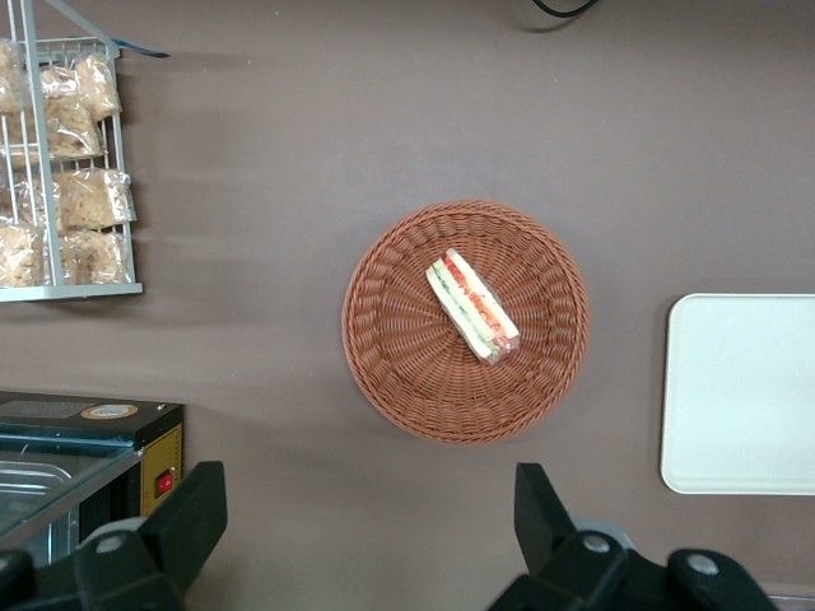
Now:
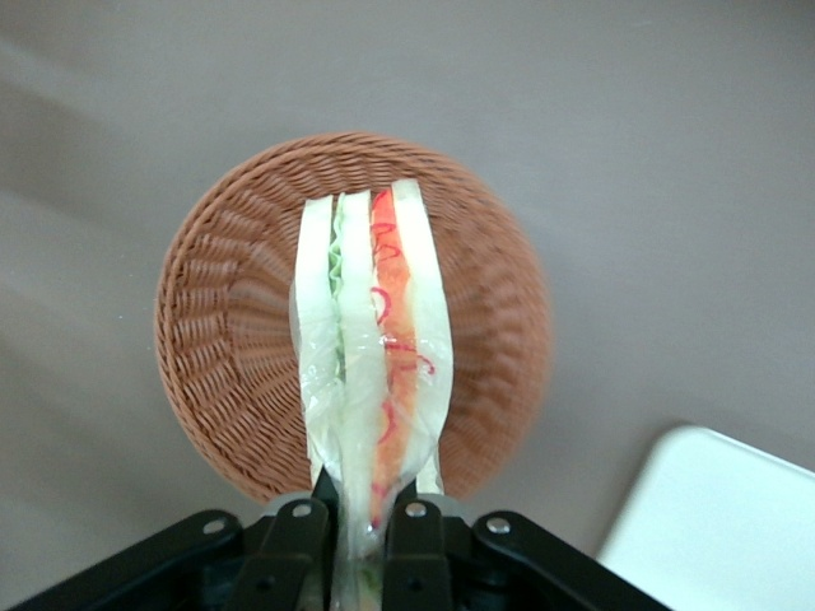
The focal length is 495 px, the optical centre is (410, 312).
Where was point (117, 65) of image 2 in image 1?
[258, 222]
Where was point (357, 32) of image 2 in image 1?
[394, 147]
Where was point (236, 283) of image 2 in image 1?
[378, 322]
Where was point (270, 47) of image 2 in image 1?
[346, 176]
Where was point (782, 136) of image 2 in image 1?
[662, 110]
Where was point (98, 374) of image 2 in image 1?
[310, 416]
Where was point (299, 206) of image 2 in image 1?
[402, 263]
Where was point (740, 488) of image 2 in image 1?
[730, 321]
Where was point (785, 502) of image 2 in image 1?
[759, 318]
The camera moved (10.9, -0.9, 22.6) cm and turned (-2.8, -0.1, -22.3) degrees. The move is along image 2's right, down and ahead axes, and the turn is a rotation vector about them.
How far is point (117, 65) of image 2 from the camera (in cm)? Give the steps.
Match in image 1: (258, 222)
Lens distortion: small
Corrected for the turn = (258, 222) rotated by (2.8, 0.1, 22.3) degrees = (308, 146)
Shift in x = 308 - 117 = 191 px
Pixels from centre = 308 - 410 = -102 px
Depth = (focal length * move right - pixels from centre * move ahead) / shift = (495 * 10.9 - (-102) * 22.6) / 191 = (5395.5 - (-2305.2)) / 191 = 7700.7 / 191 = 40.3 cm
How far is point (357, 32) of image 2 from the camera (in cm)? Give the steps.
Match in image 1: (394, 147)
Lens distortion: small
Corrected for the turn = (394, 147) rotated by (2.8, 0.1, 22.3) degrees = (464, 127)
Shift in x = 464 - 357 = 107 px
Pixels from centre = 464 - 410 = 54 px
Depth = (focal length * move right - pixels from centre * move ahead) / shift = (495 * 10.9 - 54 * 22.6) / 107 = (5395.5 - 1220.4) / 107 = 4175.1 / 107 = 39.0 cm
